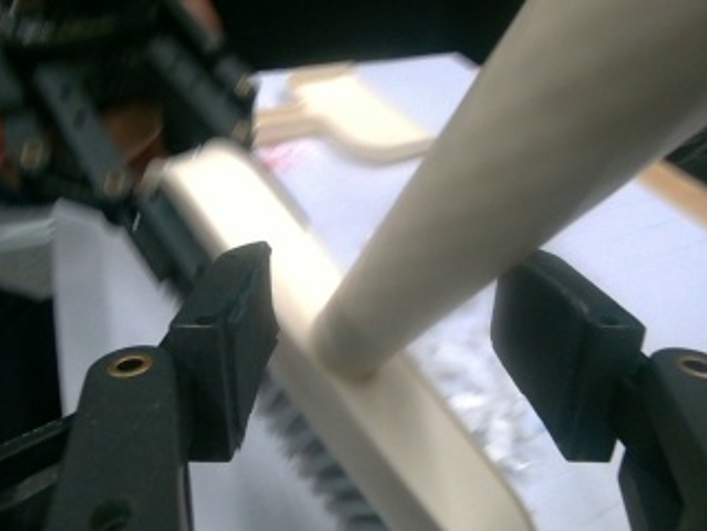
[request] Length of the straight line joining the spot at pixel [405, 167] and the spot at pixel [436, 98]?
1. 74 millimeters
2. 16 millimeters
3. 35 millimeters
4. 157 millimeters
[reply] 4. 157 millimeters
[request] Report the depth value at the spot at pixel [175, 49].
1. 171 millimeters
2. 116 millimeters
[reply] 1. 171 millimeters
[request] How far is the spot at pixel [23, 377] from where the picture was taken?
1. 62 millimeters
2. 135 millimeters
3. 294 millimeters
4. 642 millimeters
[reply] 3. 294 millimeters
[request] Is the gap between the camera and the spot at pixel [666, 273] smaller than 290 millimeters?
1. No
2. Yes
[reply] 1. No
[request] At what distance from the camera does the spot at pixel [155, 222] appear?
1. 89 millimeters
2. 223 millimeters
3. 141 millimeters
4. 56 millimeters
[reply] 3. 141 millimeters
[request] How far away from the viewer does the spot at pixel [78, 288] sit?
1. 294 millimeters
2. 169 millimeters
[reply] 1. 294 millimeters
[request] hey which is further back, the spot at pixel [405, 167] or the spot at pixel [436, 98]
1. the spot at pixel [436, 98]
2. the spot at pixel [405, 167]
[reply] 1. the spot at pixel [436, 98]
